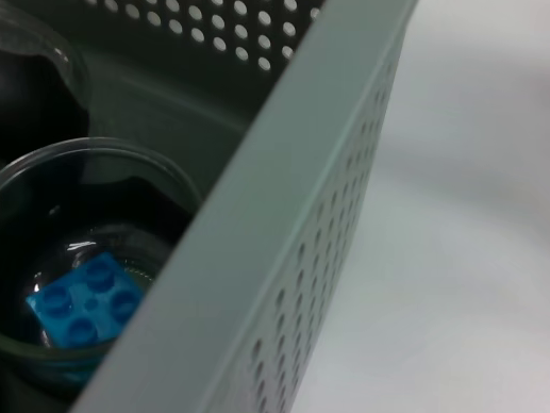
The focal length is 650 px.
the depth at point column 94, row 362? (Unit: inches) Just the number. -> 6.6
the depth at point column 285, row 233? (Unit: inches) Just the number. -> 2.7
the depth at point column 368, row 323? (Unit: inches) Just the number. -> 8.9
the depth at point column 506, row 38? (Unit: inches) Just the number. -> 12.0
